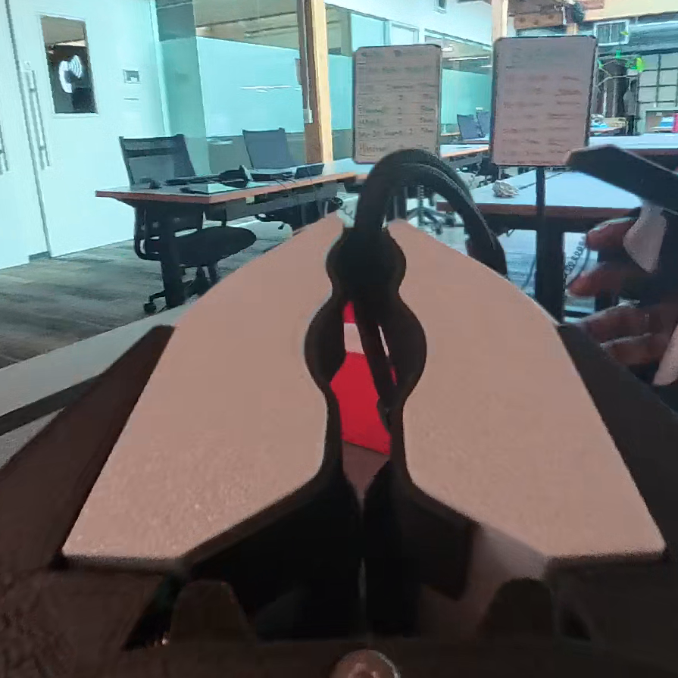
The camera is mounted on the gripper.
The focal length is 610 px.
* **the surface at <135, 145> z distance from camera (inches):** 129.9
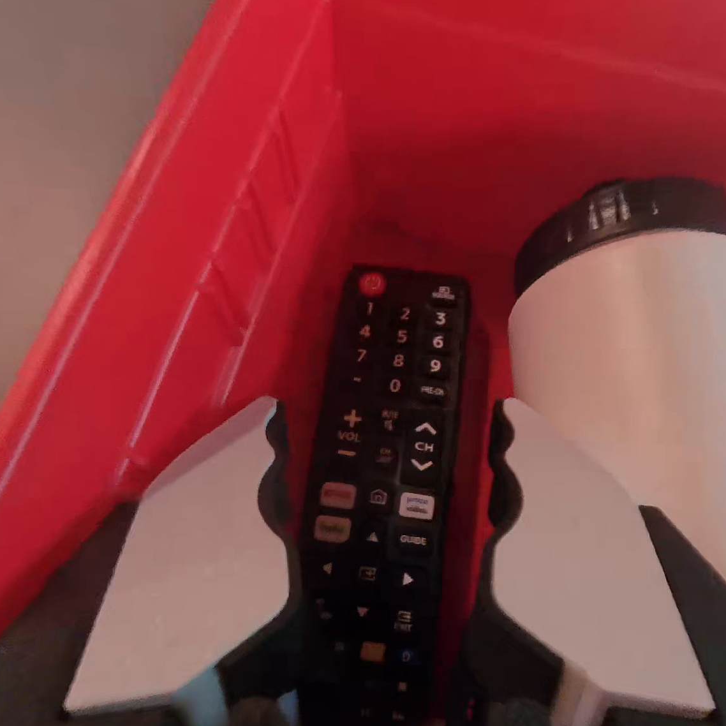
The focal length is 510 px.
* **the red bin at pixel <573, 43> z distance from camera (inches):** 5.7
